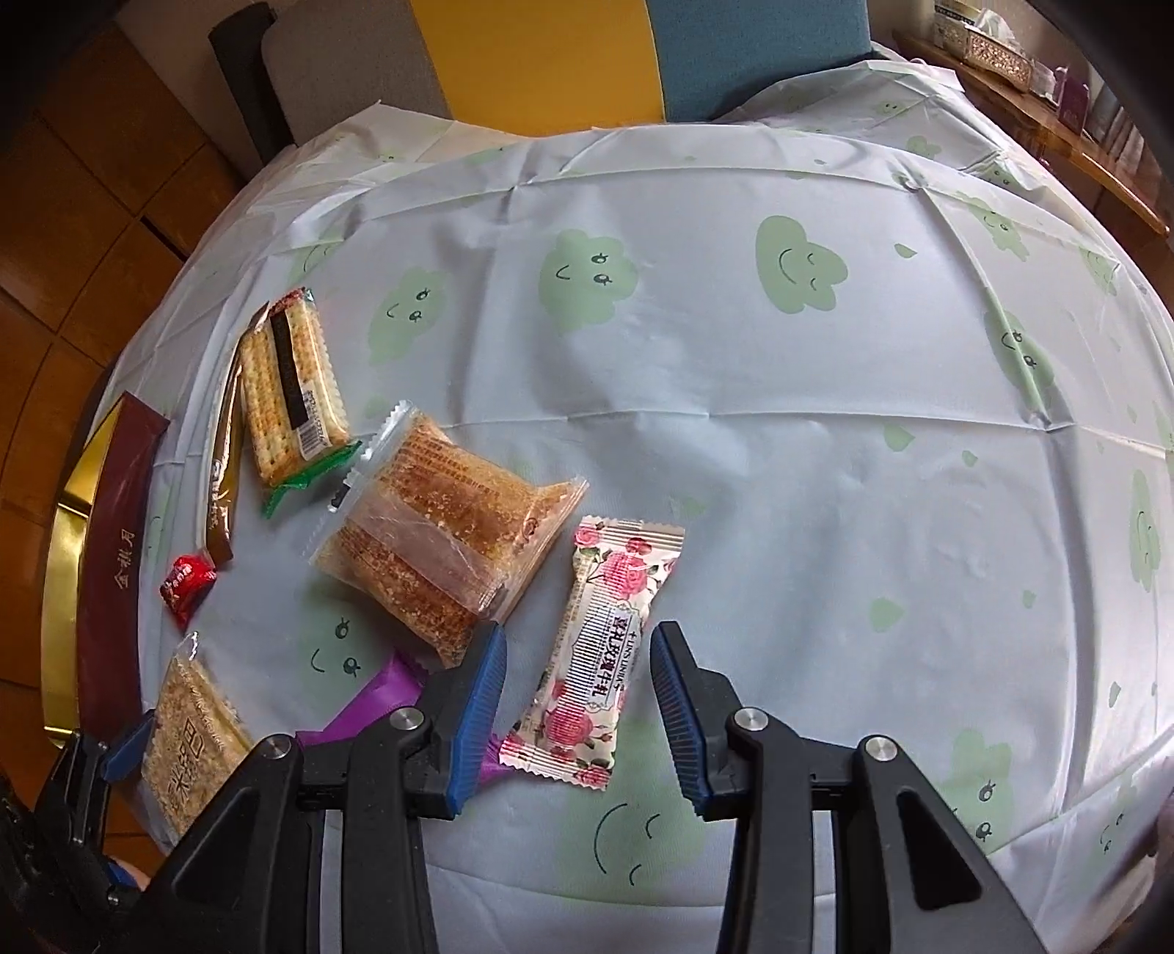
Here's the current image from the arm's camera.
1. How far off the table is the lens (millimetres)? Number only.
137
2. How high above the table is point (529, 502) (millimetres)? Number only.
18
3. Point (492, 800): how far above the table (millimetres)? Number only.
0
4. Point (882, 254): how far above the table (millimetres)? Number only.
0
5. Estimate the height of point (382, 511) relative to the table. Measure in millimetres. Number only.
20
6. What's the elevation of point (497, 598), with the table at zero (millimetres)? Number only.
17
